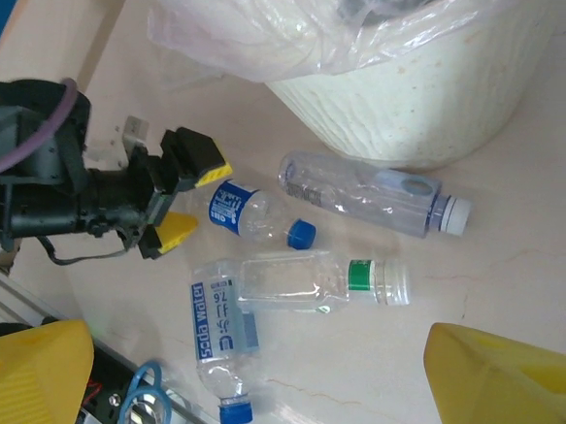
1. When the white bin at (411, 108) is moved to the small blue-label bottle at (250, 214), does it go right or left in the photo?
left
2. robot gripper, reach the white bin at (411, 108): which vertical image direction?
up
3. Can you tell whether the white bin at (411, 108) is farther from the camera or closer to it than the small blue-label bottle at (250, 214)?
closer
